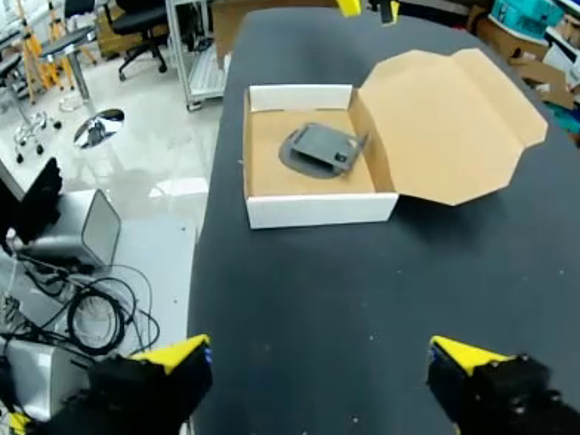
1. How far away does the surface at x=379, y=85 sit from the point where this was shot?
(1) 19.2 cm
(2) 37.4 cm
2
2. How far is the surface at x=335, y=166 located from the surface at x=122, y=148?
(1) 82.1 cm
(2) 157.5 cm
2
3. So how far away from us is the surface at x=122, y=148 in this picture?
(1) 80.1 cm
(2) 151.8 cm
2
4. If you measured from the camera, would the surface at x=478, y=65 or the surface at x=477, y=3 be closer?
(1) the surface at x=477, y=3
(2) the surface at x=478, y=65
2
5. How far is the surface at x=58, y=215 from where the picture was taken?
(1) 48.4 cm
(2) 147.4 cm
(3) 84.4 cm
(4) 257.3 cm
3
